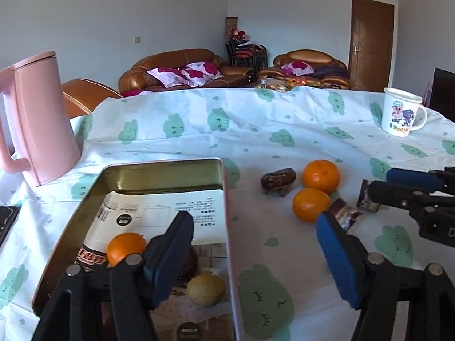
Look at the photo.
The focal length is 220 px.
If you were moving the white cartoon mug instead, would you move it left or right, as the camera sees it, to put it dead centre?
left
Of left or right, which half of the picture contains the white cartoon mug?
right
Would a depth camera at this viewpoint give the yellowish fruit at (206, 289) a lesser depth reading than the brown date?
yes
Subtracting the camera distance of the white cartoon mug from that of the yellowish fruit at (206, 289), is the result negative or positive?
negative
Suppose a detector swapped the horizontal pixel positions of the brown date and the yellowish fruit at (206, 289), with x growing rightward. Would the x-value it gives the yellowish fruit at (206, 289) be too small or too large?
too large
To switch this shot from landscape to portrait, suppose you rotate it a quarter turn to the right, clockwise. Would the yellowish fruit at (206, 289) then sit above or below the brown date?
above
